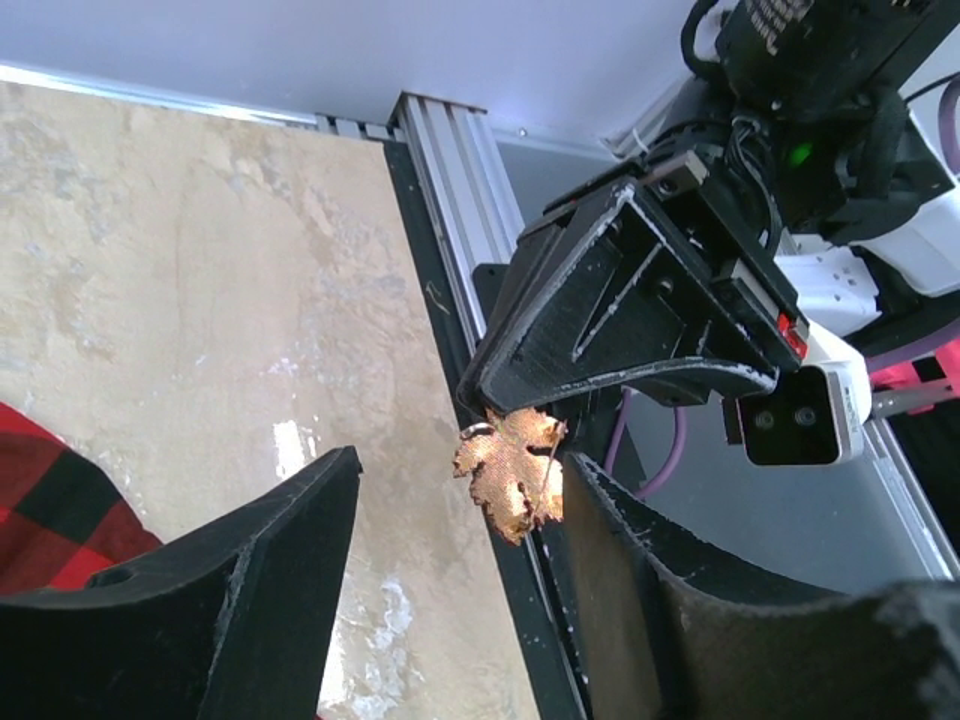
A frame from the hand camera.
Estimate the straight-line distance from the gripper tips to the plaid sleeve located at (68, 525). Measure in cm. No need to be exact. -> roughly 26 centimeters
